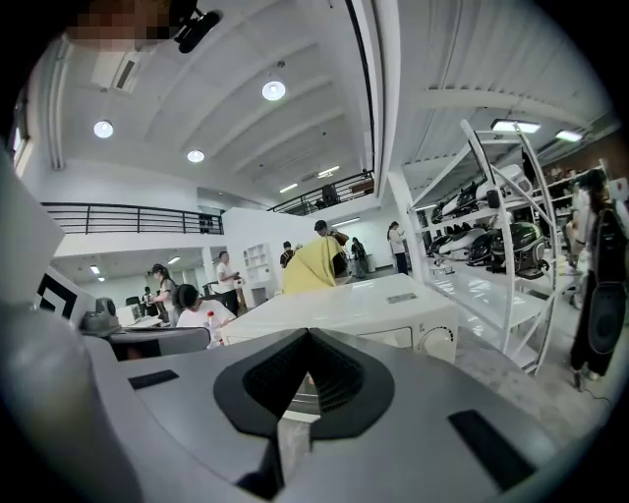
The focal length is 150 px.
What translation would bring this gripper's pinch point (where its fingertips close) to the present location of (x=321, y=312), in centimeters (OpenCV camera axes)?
(2.8, 6.0, 16.1)

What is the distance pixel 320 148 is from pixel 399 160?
3.997 m

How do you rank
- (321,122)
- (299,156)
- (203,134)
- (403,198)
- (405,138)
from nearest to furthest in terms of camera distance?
(405,138)
(403,198)
(203,134)
(321,122)
(299,156)

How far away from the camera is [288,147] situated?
471.0 centimetres

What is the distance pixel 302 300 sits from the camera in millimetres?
403

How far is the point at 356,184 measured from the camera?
16.066ft

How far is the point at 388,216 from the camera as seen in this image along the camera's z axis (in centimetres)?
478.4

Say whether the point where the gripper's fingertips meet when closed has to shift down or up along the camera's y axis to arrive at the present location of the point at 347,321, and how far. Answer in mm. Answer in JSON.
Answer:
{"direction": "down", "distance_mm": 48}

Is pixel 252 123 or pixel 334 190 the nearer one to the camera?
pixel 252 123

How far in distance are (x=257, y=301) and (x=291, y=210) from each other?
11.434 ft

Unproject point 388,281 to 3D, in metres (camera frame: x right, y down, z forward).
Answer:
(0.211, 0.077, 0.370)

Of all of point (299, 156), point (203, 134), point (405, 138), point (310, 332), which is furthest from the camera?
point (299, 156)

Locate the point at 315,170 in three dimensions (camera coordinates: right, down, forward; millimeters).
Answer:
(199, -3344, 5475)

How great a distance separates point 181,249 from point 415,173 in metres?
6.559

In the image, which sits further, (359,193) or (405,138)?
(359,193)

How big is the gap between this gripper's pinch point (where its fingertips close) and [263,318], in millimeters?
229

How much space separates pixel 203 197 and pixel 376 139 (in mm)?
5471

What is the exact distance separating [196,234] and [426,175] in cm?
679.1

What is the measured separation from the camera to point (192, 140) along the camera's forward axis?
307.5cm

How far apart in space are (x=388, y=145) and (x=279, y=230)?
3207 mm

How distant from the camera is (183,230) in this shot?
349.8cm

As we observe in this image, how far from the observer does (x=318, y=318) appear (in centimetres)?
24.1

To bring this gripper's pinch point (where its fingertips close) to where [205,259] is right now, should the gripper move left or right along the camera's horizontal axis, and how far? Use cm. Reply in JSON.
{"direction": "left", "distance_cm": 323.2}

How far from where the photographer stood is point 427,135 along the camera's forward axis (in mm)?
1708

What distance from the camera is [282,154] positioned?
16.463 feet

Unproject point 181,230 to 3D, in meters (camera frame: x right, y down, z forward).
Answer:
(-3.743, -0.664, 3.421)
